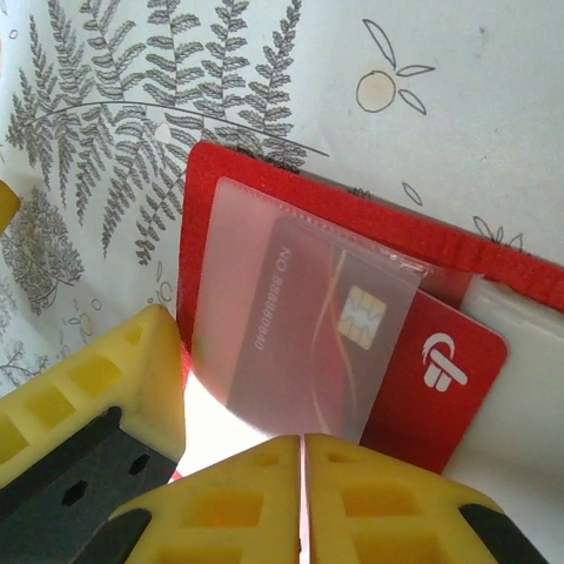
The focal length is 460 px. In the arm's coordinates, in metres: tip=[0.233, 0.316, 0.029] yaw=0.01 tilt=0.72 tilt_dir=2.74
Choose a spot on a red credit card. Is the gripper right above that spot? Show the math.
Red credit card: at (449, 358)
Where the gripper would land: (338, 431)
Offset right in the image ≈ 0.024 m
Offset up in the image ≈ 0.022 m
Image right, in the arm's axes = (cos(yaw), sin(yaw)) = (cos(0.01), sin(0.01)) = (1.000, 0.010)
Image up, in the arm's axes = (-sin(yaw), cos(yaw)) = (-0.010, 1.000)
Move = offset right × image right + offset up × image up = 0.024 × (1.000, 0.010) + 0.022 × (-0.010, 1.000) = (0.024, 0.022) m
New position = tip + move = (0.233, 0.316) + (0.024, 0.022) = (0.257, 0.338) m
Length of the move = √(0.024² + 0.022²) = 0.033 m
Lined up (within 0.02 m)? 0.033 ≥ 0.02, so no
